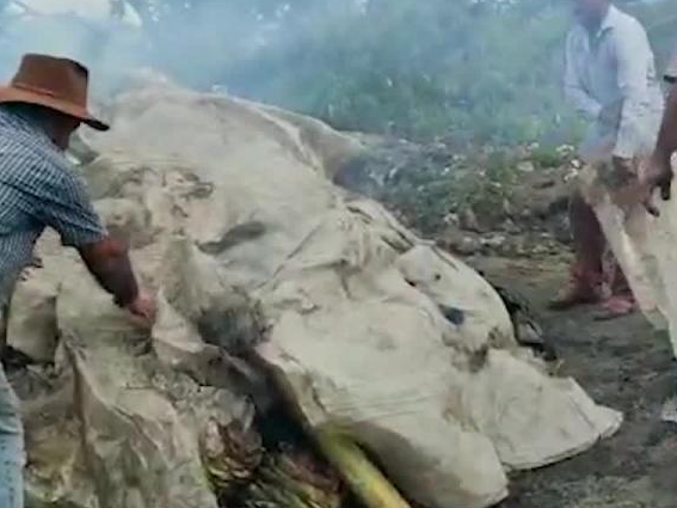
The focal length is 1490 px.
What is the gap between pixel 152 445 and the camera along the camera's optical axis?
3.79 m

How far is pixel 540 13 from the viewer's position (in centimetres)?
1069

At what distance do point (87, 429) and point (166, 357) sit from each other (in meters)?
0.33

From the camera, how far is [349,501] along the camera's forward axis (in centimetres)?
411

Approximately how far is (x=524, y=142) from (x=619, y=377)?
17.8 feet

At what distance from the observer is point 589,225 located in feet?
21.6

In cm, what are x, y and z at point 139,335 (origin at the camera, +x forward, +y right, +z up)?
(420, -56, -23)

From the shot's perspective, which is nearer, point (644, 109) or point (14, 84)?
point (14, 84)

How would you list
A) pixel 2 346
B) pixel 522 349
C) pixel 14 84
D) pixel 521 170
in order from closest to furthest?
pixel 14 84 < pixel 2 346 < pixel 522 349 < pixel 521 170

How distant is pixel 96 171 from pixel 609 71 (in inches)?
99.1

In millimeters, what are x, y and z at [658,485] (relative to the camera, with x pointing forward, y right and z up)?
(4272, 908, -657)

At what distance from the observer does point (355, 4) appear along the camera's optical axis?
10.1 m

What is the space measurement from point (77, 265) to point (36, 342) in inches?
11.6

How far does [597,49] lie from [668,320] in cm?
184

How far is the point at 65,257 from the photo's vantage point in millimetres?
4517

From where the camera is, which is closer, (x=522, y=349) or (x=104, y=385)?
(x=104, y=385)

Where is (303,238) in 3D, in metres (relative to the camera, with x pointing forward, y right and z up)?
(4.65, -0.11, 0.05)

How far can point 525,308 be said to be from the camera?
572cm

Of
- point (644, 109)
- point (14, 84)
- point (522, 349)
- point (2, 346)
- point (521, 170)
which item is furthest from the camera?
point (521, 170)

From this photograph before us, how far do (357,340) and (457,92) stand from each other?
260 inches

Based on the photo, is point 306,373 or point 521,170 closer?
point 306,373

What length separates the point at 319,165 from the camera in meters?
5.50

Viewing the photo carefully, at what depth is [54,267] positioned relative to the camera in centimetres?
444
